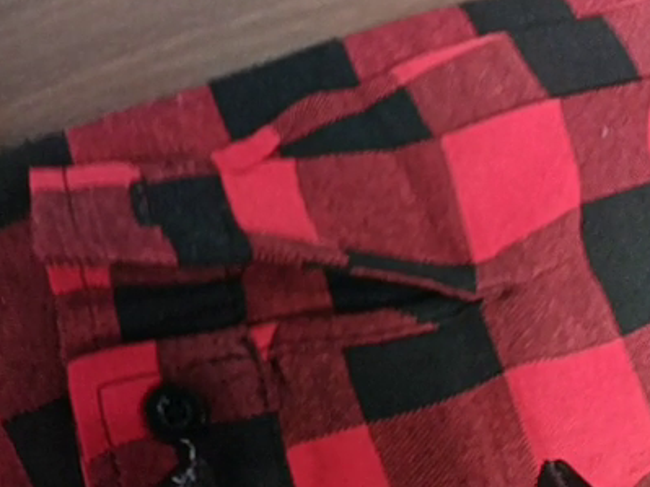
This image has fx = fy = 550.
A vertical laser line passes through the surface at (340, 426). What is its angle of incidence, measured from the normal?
6 deg.
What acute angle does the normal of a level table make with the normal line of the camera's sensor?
13 deg.
